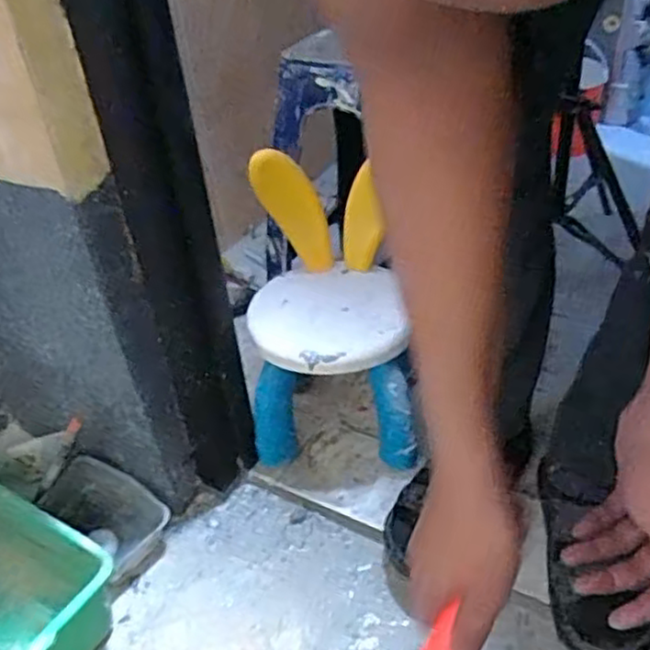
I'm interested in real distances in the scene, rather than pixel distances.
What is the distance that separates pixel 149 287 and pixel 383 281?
1.125 ft

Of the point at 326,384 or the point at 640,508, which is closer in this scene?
the point at 640,508

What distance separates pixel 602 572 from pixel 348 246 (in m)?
0.553

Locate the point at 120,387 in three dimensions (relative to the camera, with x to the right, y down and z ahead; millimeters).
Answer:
(-244, 75, 829)

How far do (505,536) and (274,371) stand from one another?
51.5 centimetres

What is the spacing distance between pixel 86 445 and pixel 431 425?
634mm

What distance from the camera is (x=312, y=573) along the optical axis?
873 mm

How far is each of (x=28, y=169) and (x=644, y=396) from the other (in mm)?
586

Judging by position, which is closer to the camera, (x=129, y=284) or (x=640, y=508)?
(x=640, y=508)

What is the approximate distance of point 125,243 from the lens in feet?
2.381

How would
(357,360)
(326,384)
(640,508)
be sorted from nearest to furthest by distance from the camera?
(640,508) < (357,360) < (326,384)

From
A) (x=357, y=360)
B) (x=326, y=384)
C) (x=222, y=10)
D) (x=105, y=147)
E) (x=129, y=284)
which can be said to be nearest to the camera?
(x=105, y=147)

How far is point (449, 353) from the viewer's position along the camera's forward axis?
0.440 metres

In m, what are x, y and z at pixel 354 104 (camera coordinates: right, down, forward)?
(0.041, -0.301, 0.944)

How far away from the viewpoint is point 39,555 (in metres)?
0.902

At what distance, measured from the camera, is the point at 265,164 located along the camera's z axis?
2.940ft

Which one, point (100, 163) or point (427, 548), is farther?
point (100, 163)

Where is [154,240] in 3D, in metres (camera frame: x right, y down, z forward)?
(-0.181, -0.090, 0.738)

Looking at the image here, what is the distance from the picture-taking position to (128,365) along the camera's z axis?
79.3 centimetres

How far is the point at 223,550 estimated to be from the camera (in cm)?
91.0

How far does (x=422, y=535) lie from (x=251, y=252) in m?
1.069

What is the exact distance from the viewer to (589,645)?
2.367 feet

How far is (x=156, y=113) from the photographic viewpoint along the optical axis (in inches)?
26.85
